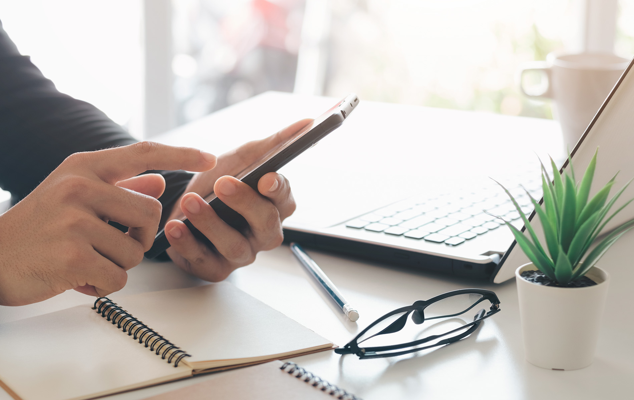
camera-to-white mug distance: 32.0 inches
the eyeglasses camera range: 20.9 inches
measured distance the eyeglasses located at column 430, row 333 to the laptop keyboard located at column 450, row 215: 6.1 inches
